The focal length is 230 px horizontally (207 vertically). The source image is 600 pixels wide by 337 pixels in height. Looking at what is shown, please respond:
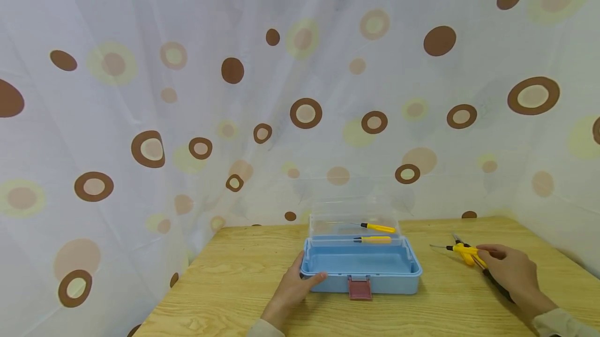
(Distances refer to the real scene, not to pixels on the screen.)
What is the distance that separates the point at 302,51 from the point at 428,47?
32.5 centimetres

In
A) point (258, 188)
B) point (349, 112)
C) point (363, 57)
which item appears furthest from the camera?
point (258, 188)

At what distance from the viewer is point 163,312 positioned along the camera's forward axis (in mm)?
567

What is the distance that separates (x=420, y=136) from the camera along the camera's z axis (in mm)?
681

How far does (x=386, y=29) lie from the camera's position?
0.597 meters

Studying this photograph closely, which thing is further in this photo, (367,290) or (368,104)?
(368,104)

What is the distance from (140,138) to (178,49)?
280 millimetres

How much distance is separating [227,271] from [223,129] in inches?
18.37

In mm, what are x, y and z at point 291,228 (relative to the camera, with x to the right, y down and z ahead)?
(-12, 239, 846)

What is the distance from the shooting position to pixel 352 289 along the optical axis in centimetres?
51.8

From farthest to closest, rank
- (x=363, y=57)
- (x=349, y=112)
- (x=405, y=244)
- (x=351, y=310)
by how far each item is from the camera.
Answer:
(x=349, y=112) > (x=363, y=57) > (x=405, y=244) > (x=351, y=310)

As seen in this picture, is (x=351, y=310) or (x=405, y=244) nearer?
(x=351, y=310)

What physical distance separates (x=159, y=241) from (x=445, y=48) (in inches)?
36.20

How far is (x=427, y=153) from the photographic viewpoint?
70.0 cm

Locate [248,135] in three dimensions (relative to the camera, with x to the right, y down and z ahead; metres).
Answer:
(-0.146, -0.120, 0.740)

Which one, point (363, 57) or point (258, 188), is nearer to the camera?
point (363, 57)

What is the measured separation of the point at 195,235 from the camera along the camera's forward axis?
0.787 m

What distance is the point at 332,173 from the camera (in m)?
0.772

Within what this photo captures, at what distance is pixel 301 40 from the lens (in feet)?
2.052

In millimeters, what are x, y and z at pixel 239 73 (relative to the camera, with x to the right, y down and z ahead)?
(-155, -301, 654)

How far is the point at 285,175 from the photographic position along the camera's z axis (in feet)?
2.623

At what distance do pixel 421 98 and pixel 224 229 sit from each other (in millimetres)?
825

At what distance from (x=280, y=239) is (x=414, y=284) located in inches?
16.72
